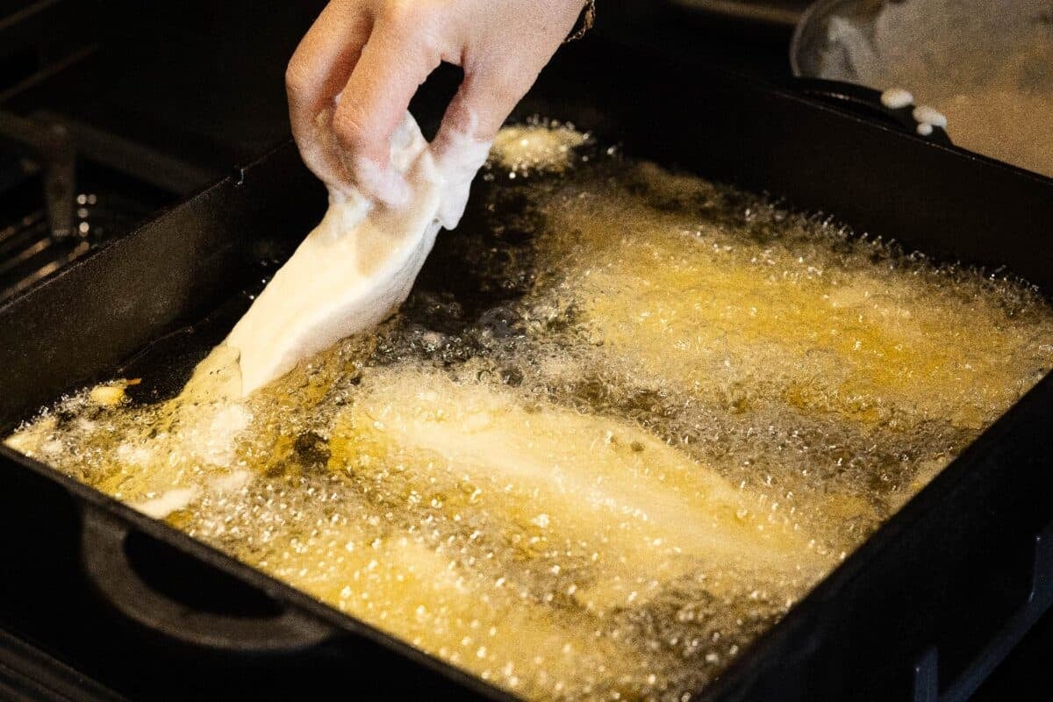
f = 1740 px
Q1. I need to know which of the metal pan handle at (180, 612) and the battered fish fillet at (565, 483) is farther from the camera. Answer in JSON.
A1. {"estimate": "battered fish fillet"}

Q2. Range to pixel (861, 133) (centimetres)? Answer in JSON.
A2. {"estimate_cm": 89.5}

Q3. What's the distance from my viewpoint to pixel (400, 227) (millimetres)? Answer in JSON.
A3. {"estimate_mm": 826}

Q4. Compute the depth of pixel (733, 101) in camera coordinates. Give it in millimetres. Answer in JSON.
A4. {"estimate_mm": 935}

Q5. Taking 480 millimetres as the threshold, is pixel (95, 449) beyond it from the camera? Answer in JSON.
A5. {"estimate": true}

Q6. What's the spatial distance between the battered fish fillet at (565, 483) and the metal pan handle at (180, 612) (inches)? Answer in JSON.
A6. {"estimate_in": 7.3}

